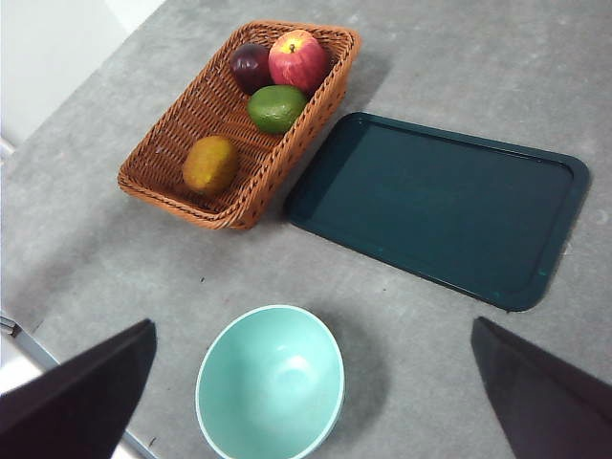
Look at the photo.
If you swept your gaze across the photo from one side edge to the other, which edge, left or right, should you start from to reach the yellowish fruit near (210,163) as early as possible?
left
Which side of the dark green tray near (440,207) would you tap to send it away from the middle of the picture, left or right?
left
To find the wicker basket near (163,134) in a copy of this photo flipped top-to-bottom, should you look on the right or left?
left
